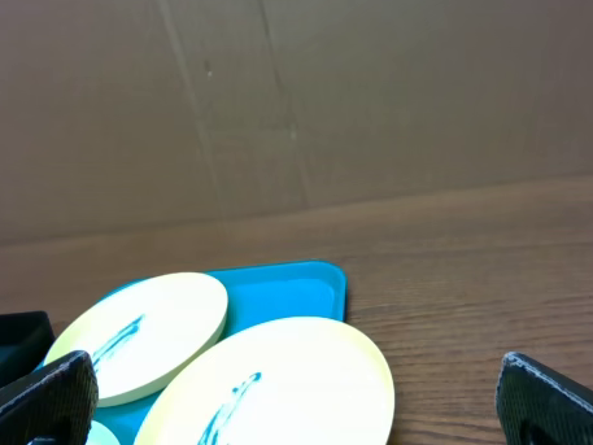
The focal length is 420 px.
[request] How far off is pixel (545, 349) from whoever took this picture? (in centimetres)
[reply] Roughly 31.0 centimetres.
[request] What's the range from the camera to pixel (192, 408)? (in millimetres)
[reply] Close to 318 millimetres.
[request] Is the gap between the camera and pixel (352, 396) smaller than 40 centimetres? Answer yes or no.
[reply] yes
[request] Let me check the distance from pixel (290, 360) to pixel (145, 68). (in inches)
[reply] Close to 19.1 inches.
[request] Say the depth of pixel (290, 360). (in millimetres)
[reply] The depth is 344 millimetres.
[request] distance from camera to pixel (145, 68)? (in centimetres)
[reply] About 61.5 centimetres from the camera.
